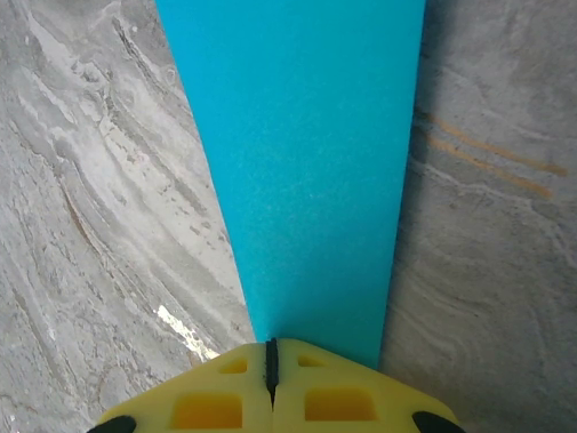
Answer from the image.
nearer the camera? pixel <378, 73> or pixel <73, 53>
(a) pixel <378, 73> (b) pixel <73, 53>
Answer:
a
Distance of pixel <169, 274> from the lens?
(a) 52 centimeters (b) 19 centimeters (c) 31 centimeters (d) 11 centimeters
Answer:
d
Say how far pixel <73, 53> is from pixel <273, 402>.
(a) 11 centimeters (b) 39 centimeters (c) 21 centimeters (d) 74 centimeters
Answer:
a
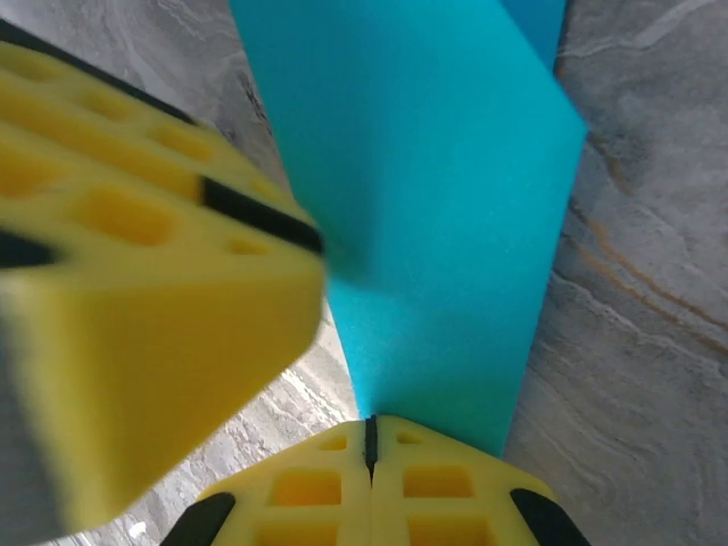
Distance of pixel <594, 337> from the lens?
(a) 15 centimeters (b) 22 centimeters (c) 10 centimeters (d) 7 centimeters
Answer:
d
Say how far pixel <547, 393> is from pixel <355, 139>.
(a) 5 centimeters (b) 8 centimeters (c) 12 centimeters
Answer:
a
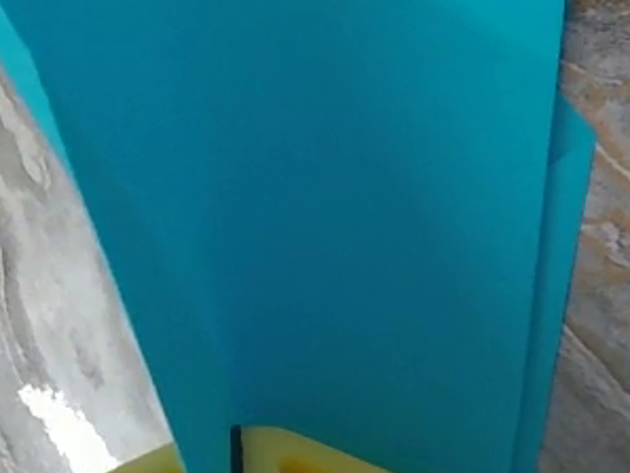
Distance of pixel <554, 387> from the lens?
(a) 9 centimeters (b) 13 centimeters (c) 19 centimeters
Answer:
a
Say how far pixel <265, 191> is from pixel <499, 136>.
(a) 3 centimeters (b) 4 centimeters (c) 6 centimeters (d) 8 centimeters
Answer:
a
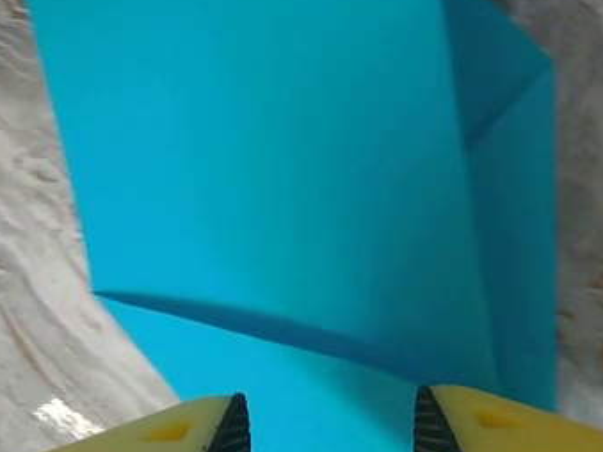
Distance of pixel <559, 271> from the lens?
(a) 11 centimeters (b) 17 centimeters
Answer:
a
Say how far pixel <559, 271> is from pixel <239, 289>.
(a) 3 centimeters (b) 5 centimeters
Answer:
b
